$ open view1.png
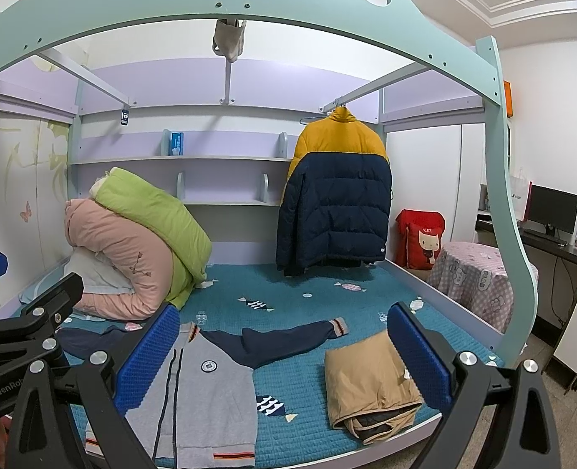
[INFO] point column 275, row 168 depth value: 1367 millimetres
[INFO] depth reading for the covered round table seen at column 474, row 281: 874 millimetres
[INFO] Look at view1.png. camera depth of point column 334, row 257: 1285 millimetres
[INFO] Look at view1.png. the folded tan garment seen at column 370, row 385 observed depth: 525 millimetres
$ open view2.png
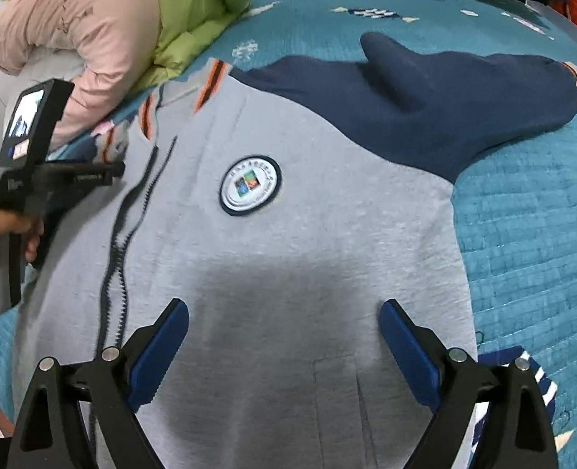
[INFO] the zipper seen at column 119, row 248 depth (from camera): 180 millimetres
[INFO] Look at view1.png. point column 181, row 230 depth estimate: 1005 millimetres
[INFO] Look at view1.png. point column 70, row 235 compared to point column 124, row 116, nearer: Point column 70, row 235
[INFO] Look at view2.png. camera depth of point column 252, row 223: 162 millimetres
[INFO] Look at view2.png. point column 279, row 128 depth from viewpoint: 199 millimetres
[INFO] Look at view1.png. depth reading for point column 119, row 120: 1127 millimetres
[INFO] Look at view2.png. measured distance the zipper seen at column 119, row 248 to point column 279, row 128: 165 millimetres
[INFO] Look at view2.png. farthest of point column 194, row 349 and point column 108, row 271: Point column 108, row 271
